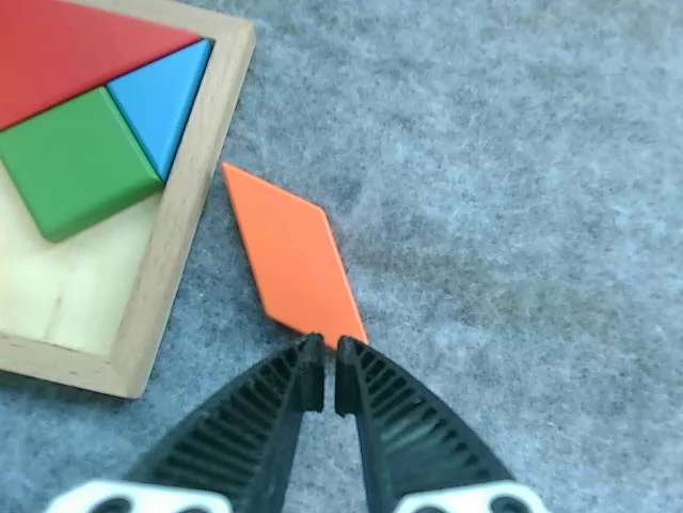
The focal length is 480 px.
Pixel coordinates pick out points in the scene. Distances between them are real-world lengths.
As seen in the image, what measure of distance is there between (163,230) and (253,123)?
46 millimetres

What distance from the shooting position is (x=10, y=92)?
0.143m

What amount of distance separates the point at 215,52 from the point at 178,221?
5.6 centimetres

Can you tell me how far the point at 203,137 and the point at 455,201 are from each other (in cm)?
8.2

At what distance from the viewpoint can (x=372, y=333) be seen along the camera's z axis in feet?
0.478

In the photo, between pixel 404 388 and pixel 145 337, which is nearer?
pixel 404 388

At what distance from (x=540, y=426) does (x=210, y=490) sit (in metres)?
0.104

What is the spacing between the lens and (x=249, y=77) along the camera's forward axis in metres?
0.161

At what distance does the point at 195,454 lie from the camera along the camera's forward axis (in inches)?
3.37

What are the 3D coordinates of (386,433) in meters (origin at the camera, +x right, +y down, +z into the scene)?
(0.006, 0.033, 0.090)

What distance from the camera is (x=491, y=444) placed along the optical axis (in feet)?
0.468

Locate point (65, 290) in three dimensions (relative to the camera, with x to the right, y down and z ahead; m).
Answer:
(-0.083, 0.010, 0.139)

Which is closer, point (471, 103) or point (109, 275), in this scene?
point (109, 275)

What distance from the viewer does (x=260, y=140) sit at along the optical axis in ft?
0.513

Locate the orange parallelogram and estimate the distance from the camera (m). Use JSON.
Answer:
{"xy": [294, 251], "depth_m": 0.138}

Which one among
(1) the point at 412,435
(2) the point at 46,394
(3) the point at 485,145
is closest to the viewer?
(1) the point at 412,435

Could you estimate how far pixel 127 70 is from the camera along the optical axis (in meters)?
0.148

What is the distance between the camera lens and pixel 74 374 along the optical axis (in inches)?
5.08
